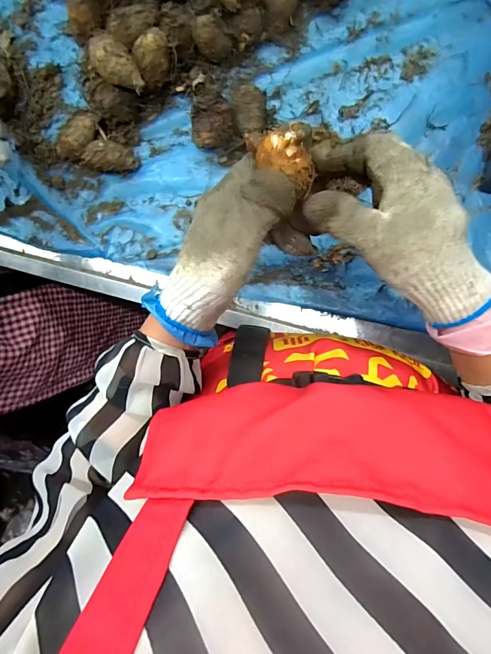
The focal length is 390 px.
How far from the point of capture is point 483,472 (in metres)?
0.185

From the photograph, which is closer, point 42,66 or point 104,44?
point 104,44

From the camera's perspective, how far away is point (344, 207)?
0.260 m

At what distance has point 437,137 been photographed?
44.1cm

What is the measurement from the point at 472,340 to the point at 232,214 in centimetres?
19.0

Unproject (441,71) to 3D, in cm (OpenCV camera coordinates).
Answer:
(21.6, -28.3, 43.2)

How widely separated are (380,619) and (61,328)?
1.824ft

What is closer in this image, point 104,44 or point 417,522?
point 417,522

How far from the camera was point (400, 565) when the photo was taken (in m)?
0.158

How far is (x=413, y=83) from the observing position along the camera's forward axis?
0.438 m

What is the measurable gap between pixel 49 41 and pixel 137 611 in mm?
611

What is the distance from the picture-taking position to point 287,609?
150mm

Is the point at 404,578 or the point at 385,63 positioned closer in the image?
the point at 404,578

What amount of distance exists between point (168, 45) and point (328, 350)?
0.378 m

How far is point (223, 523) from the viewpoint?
0.592ft

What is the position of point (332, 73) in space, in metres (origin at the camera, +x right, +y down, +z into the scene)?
(0.100, -0.292, 0.448)

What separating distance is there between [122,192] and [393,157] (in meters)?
0.348

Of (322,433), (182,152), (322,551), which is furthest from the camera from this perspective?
(182,152)

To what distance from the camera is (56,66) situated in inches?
18.91

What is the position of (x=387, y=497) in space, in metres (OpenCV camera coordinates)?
(0.062, 0.075, 0.171)

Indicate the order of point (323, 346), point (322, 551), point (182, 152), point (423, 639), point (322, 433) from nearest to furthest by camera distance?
point (423, 639), point (322, 551), point (322, 433), point (323, 346), point (182, 152)

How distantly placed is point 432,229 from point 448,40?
0.315 metres

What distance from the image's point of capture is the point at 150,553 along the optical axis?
171mm
